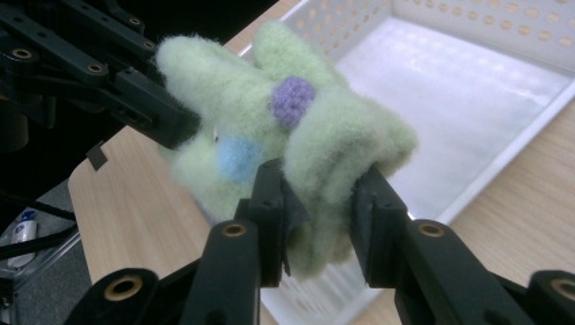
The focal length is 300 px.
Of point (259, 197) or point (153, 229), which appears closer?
point (259, 197)

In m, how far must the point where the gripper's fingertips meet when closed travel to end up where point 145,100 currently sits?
0.080

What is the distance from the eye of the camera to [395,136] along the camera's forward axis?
8.8 centimetres

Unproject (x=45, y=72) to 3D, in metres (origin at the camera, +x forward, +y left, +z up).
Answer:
(0.113, 0.093, 0.035)

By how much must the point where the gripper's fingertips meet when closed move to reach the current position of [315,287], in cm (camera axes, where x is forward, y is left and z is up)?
(10.8, -1.2, -8.8)

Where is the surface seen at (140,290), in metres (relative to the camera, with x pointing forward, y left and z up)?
(0.054, 0.027, -0.024)

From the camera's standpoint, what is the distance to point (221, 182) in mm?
94

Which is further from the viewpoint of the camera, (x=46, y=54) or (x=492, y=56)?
(x=492, y=56)

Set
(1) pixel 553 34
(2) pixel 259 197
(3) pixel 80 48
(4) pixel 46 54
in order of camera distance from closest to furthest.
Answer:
(2) pixel 259 197, (4) pixel 46 54, (3) pixel 80 48, (1) pixel 553 34

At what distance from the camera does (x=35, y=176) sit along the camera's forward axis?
128.3 cm

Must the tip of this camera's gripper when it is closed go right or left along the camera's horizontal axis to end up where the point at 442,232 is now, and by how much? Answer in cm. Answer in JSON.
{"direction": "right", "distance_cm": 2.7}

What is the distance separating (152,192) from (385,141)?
0.303 metres

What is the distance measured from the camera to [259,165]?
0.090m

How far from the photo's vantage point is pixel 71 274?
1.210 metres

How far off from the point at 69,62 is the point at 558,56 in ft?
1.090

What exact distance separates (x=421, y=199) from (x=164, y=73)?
198mm

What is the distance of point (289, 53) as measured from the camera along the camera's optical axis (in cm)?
9.8

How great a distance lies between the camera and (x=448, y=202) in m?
0.219

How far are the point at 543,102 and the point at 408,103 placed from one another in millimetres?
99

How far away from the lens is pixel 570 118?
8.57 inches

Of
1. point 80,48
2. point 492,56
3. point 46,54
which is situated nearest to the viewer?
point 46,54

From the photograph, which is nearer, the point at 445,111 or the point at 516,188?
the point at 516,188

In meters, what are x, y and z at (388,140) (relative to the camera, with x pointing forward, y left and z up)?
(0.086, -0.030, 0.006)

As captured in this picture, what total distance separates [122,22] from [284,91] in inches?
5.12

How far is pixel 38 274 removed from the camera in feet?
4.038

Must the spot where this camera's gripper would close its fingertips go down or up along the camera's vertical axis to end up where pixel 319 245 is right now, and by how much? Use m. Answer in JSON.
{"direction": "down", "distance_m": 0.018}
